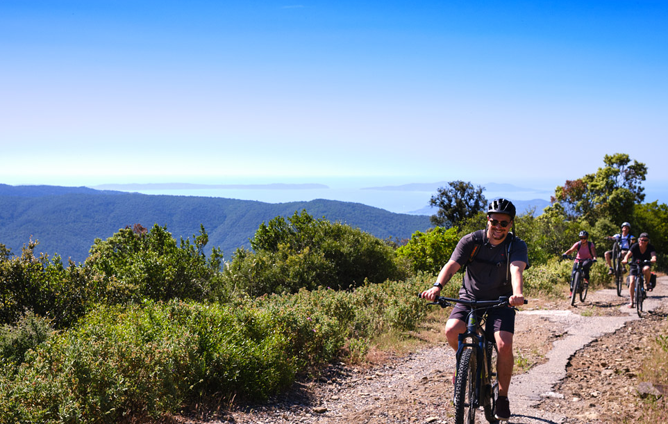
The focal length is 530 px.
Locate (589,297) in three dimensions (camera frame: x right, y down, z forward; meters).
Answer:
(7.07, 2.37, 14.94)

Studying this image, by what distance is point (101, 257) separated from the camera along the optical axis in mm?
16193

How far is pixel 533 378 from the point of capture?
6990mm

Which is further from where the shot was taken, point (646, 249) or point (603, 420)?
point (646, 249)

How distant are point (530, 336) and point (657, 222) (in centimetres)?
2671

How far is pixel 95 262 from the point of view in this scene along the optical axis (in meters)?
15.6

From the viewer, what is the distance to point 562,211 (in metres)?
43.5

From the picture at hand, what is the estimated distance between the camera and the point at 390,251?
67.8 ft

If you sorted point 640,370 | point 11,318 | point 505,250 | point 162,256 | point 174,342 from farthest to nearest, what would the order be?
point 162,256, point 11,318, point 640,370, point 174,342, point 505,250

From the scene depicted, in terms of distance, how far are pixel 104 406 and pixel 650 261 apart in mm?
11972

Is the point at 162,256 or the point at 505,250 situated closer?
the point at 505,250

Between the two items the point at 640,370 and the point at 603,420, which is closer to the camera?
the point at 603,420

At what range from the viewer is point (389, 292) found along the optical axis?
1250 cm

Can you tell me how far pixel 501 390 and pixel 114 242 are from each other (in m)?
18.0

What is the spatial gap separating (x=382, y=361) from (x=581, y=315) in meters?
6.02

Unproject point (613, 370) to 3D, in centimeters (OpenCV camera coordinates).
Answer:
(381, 217, 736)

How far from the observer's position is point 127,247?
53.4 feet

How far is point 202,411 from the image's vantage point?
18.4 feet

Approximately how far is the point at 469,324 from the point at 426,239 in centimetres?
2044

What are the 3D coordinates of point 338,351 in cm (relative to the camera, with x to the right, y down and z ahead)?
(7, 223, 842)

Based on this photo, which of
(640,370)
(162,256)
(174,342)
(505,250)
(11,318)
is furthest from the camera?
(162,256)

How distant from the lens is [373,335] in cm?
964

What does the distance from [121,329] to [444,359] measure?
16.2 ft
